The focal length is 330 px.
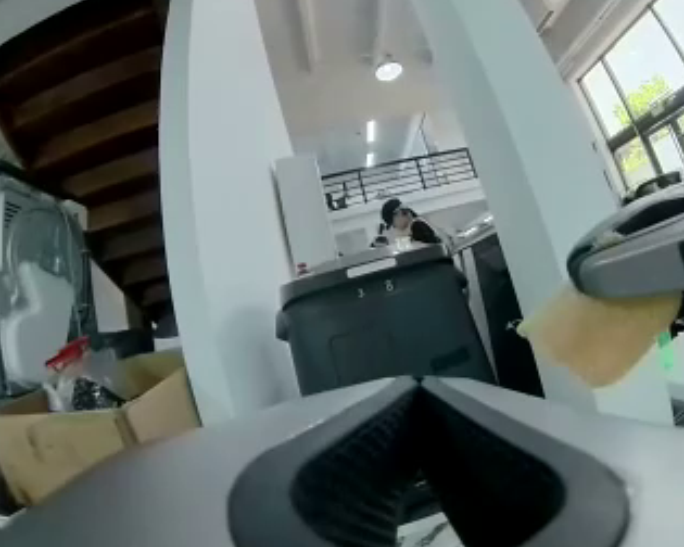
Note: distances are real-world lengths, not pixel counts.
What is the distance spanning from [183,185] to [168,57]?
48.8cm

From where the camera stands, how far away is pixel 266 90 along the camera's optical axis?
103.04 inches

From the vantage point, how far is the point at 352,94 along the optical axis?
578.3cm

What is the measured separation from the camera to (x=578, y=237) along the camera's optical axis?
0.560 m

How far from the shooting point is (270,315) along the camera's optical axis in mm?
1326

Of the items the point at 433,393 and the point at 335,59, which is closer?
the point at 433,393

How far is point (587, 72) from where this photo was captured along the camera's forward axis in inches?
205.31

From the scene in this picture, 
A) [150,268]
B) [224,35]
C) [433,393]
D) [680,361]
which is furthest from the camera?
[150,268]

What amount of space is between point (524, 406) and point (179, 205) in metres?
0.957

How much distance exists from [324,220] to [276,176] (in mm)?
460

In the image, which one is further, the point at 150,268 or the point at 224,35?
the point at 150,268

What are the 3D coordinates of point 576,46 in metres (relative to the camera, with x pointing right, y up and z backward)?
(4.547, 4.551, -4.474)

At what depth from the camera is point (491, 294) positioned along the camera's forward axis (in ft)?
3.836

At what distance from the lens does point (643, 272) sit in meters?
0.116

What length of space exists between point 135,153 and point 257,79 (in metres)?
1.005

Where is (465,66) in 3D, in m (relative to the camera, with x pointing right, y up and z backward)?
(0.300, 0.534, -0.693)

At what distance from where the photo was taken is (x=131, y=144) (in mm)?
1804

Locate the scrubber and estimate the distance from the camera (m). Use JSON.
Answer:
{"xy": [604, 337], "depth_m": 0.143}
